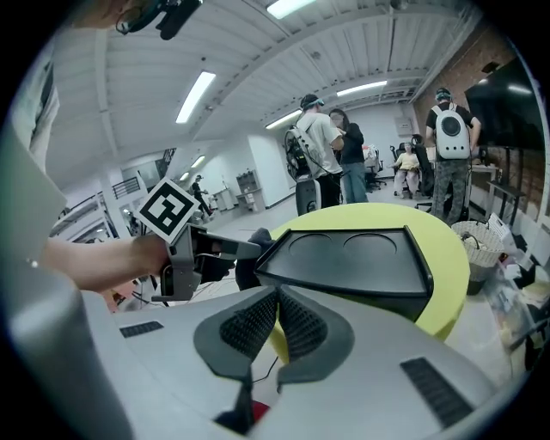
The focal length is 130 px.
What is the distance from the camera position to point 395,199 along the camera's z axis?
2.151 meters

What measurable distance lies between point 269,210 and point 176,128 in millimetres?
3446

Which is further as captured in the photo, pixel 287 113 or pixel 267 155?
pixel 267 155

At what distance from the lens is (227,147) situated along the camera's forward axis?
395.9 centimetres

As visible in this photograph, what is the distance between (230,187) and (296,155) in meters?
4.240

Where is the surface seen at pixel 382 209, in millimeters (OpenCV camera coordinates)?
(425, -56, 442)

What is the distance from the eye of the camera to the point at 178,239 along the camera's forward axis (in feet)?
0.458

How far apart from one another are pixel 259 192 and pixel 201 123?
8.390 feet

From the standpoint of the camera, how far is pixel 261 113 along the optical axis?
10.647 ft

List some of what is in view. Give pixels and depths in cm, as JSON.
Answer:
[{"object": "box", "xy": [353, 259], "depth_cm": 17.5}]

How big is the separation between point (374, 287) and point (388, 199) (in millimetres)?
3164

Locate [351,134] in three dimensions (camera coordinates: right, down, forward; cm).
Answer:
(93.4, -114.1, 134.6)

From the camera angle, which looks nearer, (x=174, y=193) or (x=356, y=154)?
(x=174, y=193)

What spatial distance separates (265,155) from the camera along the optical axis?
399.8 centimetres

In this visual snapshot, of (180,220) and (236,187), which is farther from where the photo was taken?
(236,187)

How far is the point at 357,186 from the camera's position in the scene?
1.621 m

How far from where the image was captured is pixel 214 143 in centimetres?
384.2

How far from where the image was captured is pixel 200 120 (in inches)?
95.26
